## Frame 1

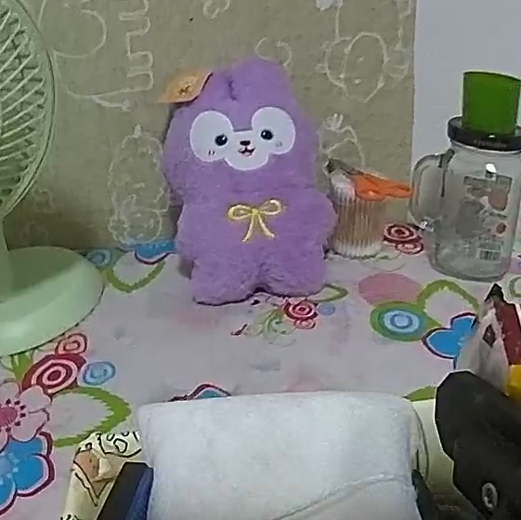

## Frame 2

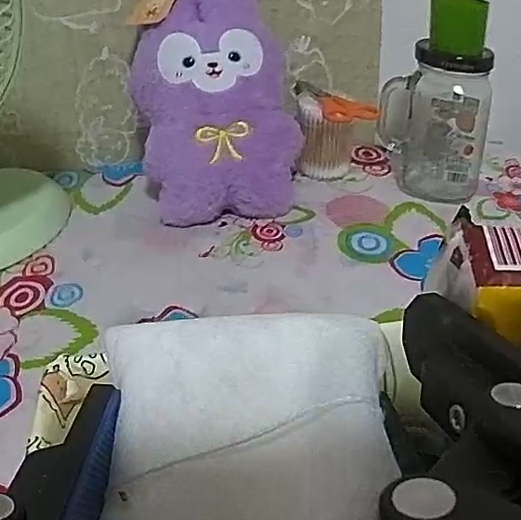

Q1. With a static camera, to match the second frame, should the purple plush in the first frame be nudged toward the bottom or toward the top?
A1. Toward the top

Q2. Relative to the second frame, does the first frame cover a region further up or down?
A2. Up

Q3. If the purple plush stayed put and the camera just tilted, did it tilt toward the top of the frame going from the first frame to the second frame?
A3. No

